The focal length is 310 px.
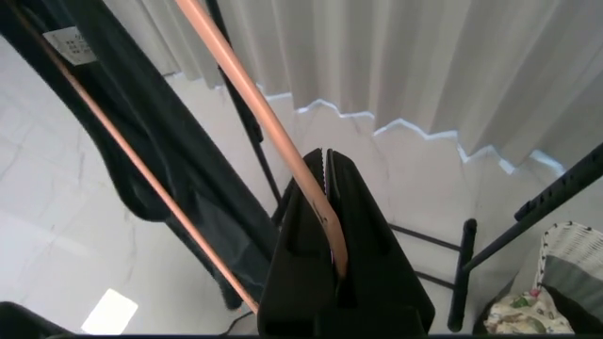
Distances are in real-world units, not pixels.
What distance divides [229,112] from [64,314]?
111.1 cm

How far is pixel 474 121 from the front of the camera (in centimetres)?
120.2

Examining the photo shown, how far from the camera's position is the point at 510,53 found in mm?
935

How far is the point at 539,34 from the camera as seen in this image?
0.834 meters

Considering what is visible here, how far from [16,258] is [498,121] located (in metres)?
2.051

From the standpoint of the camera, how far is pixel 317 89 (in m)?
1.491

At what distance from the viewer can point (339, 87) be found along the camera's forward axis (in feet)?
4.498

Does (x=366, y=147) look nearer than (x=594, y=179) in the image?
No

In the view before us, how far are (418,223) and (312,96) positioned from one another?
2.560 feet

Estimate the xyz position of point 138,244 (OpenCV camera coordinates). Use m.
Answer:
(-0.677, 0.315, 1.270)

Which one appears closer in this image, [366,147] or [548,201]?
[548,201]

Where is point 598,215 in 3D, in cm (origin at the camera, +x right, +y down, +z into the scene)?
(112.4, 17.2, 112.0)

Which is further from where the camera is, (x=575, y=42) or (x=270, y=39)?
(x=270, y=39)

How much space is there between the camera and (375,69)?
1214 mm

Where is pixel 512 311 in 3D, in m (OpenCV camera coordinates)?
(0.416, 0.277, 0.584)

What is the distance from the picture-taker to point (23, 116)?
176.4 cm

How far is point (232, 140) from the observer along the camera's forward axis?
1.520 metres

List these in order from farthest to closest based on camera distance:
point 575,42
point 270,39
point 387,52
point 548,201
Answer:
1. point 270,39
2. point 387,52
3. point 575,42
4. point 548,201

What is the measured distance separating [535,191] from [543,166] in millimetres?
129

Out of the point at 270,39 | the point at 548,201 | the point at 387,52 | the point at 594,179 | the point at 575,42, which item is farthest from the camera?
the point at 270,39

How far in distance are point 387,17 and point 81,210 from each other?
4.996 feet

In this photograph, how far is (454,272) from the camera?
1.078 meters

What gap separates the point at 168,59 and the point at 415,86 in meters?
1.347
